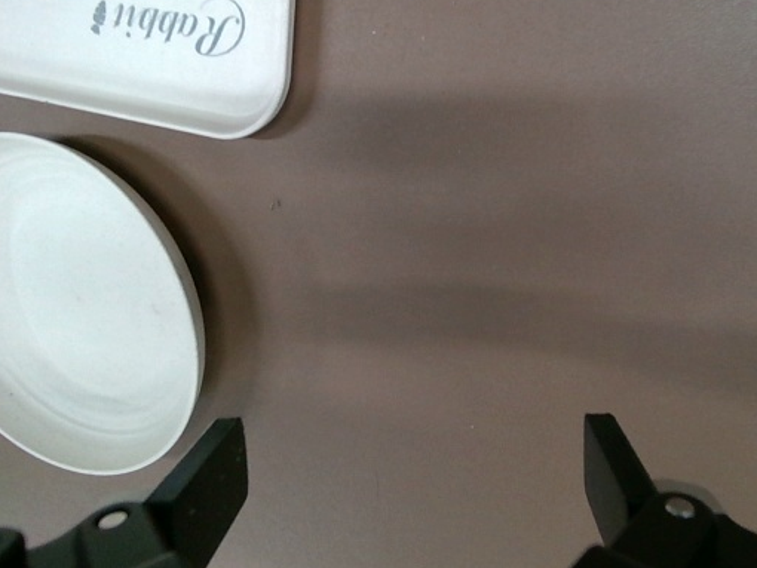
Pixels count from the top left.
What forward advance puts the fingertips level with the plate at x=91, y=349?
17.1 cm
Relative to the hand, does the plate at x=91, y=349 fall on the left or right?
left
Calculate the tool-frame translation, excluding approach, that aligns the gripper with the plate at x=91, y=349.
left 20.1 cm / down 3.8 cm
